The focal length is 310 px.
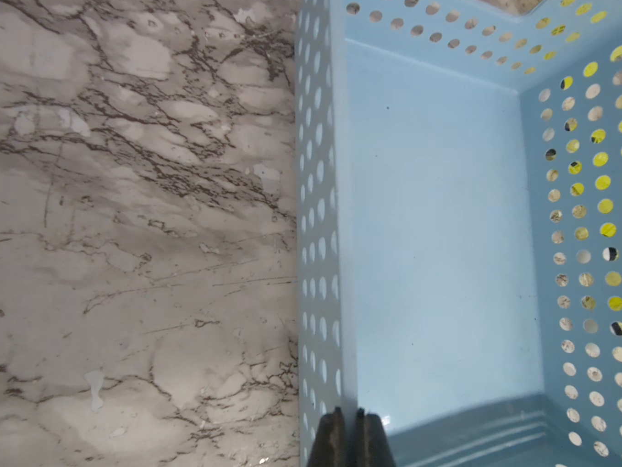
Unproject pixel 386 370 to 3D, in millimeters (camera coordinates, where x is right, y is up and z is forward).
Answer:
(46, -77, 177)

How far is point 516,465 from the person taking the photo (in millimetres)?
180

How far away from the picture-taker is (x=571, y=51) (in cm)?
19.2

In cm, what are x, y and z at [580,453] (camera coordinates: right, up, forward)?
(18.2, -13.9, 18.1)

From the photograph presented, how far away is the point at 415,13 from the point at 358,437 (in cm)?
20.2

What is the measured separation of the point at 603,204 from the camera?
6.93 inches

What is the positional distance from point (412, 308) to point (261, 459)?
0.375 feet

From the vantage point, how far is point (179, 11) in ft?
0.588

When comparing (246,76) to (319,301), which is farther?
(246,76)

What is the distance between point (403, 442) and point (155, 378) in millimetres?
140

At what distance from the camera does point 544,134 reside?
0.706 ft

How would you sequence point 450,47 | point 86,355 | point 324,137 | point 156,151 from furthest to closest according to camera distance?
1. point 450,47
2. point 156,151
3. point 86,355
4. point 324,137

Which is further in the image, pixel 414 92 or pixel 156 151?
pixel 414 92

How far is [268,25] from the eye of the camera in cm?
19.3

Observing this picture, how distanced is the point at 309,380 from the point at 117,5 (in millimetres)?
195

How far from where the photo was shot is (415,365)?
0.182m

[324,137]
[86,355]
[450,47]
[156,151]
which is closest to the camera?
[324,137]

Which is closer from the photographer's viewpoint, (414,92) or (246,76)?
(246,76)

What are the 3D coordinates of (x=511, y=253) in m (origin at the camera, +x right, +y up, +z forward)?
(0.150, -0.014, 0.215)

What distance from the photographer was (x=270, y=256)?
6.81 inches

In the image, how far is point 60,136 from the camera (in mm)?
155

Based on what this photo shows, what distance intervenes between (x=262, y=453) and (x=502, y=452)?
15.9 centimetres
